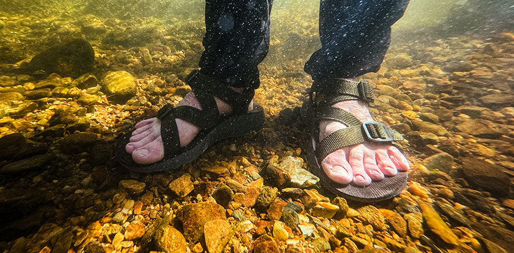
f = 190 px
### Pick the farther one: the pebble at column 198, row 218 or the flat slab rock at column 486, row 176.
flat slab rock

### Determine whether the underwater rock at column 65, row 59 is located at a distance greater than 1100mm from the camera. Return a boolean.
false

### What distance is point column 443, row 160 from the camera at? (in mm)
390

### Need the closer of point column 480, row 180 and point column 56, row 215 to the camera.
point column 56, row 215

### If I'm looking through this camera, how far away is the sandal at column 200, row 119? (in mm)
363

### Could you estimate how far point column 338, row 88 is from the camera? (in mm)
414

